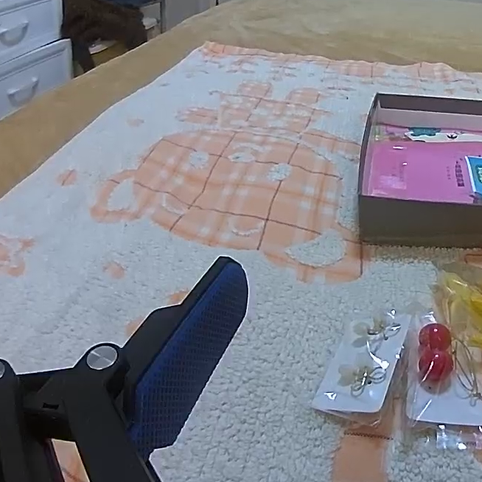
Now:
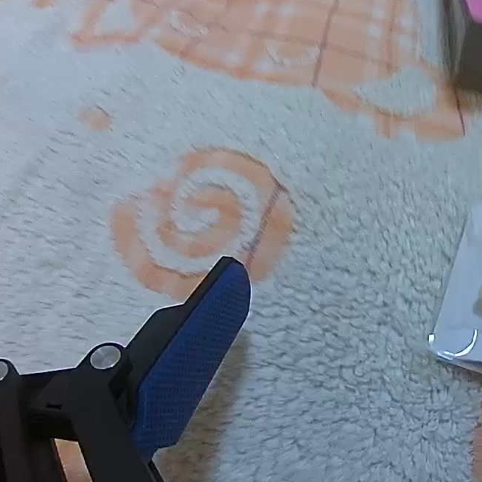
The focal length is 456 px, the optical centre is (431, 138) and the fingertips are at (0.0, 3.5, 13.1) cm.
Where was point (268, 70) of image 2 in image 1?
[228, 239]
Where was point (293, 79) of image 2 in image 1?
[245, 245]
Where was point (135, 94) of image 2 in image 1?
[139, 255]
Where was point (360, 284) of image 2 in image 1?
[273, 368]
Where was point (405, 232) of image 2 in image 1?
[306, 339]
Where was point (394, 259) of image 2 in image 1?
[296, 354]
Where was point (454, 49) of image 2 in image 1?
[359, 215]
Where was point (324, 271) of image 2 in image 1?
[252, 360]
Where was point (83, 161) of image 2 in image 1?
[107, 296]
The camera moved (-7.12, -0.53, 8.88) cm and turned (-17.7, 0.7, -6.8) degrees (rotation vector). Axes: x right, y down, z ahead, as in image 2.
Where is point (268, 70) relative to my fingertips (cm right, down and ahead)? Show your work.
Match in image 1: (228, 239)
Lens distortion: too large to triangulate
Estimated depth ≈ 21.5 cm
Right of the camera ≈ -8.1 cm
Down from the camera ≈ -3.4 cm
From the fingertips = (right, down, depth) − fingertips = (-8.1, -3.4, 21.5) − (0.0, 3.5, 13.1) = (-8.1, -6.9, 8.4) cm
Would closing now pinch that exact spot? no
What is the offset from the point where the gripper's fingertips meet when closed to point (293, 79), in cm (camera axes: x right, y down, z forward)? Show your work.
Match in image 1: (245, 245)
Lens distortion: too large to triangulate
Estimated depth ≈ 21.3 cm
Right of the camera ≈ -6.7 cm
Down from the camera ≈ -2.9 cm
From the fingertips = (right, down, depth) − fingertips = (-6.7, -2.9, 21.3) − (0.0, 3.5, 13.1) = (-6.7, -6.4, 8.2) cm
Would closing now pinch that exact spot? no
